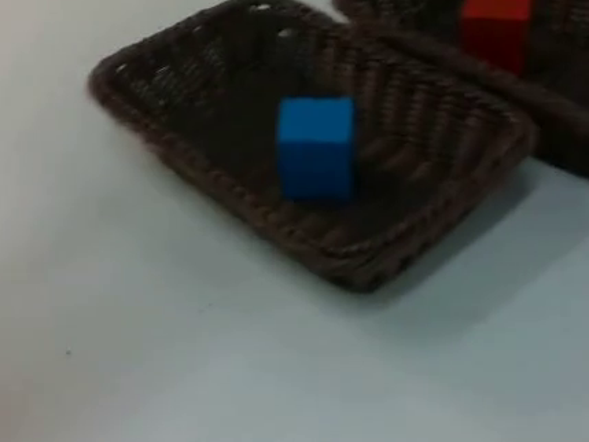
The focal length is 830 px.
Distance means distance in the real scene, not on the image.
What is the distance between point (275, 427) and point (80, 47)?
0.458 m

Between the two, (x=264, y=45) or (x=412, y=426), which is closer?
(x=412, y=426)

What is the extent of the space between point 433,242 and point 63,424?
24.9 centimetres

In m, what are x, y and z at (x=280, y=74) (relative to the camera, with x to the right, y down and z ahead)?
(-0.011, -0.120, 0.700)

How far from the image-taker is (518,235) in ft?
1.865

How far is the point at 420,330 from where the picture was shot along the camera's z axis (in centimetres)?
51.2

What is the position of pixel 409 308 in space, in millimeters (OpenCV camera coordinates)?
(73, 55, 525)

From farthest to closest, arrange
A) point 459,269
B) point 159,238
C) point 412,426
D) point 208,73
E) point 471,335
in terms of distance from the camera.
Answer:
point 208,73 → point 159,238 → point 459,269 → point 471,335 → point 412,426

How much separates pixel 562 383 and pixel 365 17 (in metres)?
0.318

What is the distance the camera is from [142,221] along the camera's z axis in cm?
60.1

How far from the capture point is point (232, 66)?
696mm

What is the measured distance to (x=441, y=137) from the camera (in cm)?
60.1

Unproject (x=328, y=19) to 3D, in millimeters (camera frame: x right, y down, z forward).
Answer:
(27, -156, 670)

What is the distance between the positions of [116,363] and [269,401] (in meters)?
0.100

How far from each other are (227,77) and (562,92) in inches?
10.37

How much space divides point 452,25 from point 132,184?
1.029 ft

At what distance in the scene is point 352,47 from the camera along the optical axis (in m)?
0.645

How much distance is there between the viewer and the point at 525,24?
0.636 m

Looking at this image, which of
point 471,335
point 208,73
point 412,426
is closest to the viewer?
point 412,426

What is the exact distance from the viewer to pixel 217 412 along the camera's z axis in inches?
18.69

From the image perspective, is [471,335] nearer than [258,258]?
Yes

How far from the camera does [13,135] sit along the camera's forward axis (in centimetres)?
68.7
